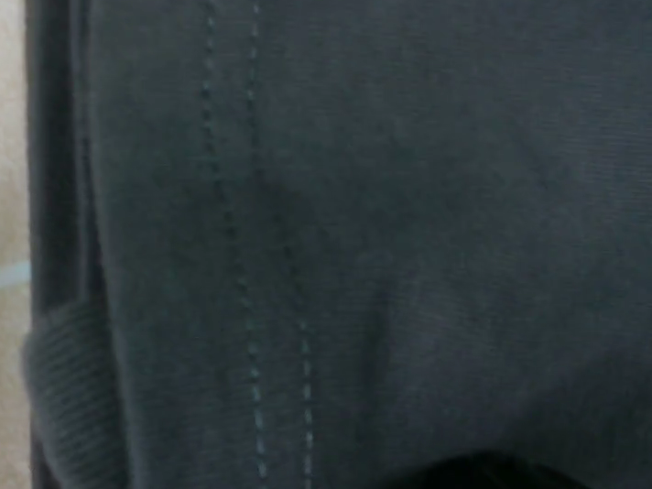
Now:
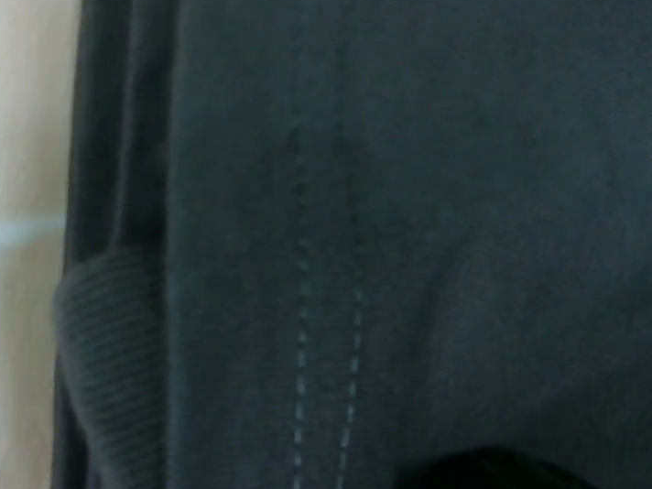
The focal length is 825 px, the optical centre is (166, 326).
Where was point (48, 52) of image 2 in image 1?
[12, 113]
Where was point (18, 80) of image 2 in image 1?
out of view
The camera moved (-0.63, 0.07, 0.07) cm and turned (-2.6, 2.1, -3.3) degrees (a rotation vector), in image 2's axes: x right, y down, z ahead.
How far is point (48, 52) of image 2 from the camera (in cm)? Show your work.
In image 1: (12, 113)
Lens distortion: small
Corrected for the turn = (12, 113) rotated by (2.6, -2.1, 3.3) degrees = (-8, 61)
Parallax in x = -8 - 48 = -56 px
Pixels from centre = -8 - 166 = -174 px
Depth = (focal length * move right - pixels from centre * move ahead) / parallax = (825 * (-0.63) - (-174) * 0.07) / (-56) = (-519.75 - (-12.18)) / (-56) = -507.57 / (-56) = 9.1 cm
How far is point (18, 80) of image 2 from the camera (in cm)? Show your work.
In image 1: out of view, so can't triangulate
Estimated depth ≈ 9.2 cm
